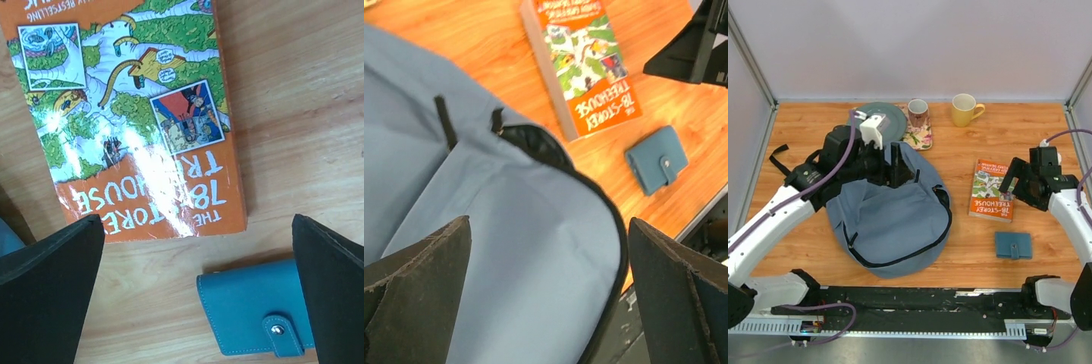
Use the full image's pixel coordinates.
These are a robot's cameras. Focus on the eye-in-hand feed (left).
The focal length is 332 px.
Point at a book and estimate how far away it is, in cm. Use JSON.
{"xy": [120, 109], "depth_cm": 21.2}
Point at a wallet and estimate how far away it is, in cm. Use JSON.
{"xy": [251, 304], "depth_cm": 24.8}
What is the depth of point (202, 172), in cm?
21.5
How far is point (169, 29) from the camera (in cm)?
19.2
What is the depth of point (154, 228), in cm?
23.5
